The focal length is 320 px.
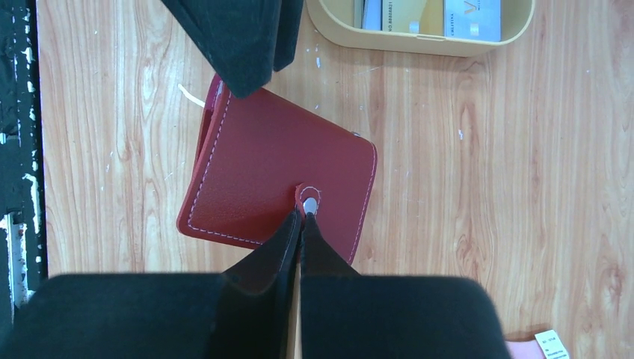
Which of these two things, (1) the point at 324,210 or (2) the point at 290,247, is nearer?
(2) the point at 290,247

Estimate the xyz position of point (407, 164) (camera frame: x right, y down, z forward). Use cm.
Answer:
(8.7, -1.3, 30.0)

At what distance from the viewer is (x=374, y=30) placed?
241 mm

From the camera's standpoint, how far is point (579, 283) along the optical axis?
0.348 metres

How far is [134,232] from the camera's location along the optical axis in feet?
0.838

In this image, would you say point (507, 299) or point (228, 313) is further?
point (507, 299)

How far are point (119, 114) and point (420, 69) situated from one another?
0.259 metres

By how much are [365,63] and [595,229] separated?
0.313 meters

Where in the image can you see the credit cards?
(448, 13)

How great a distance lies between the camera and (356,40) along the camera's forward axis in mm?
257

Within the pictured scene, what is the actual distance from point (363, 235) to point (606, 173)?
0.934ft

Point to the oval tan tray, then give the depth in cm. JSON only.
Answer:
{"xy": [419, 45], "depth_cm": 27.0}

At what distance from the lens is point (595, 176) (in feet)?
1.131

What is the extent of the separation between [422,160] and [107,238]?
10.90 inches

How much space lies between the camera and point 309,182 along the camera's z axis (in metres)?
0.155

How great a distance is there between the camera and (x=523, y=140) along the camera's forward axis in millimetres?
324

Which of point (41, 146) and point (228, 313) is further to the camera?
point (41, 146)

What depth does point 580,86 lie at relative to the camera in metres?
0.334

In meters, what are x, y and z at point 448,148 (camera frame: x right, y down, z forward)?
(0.129, -0.028, 0.307)
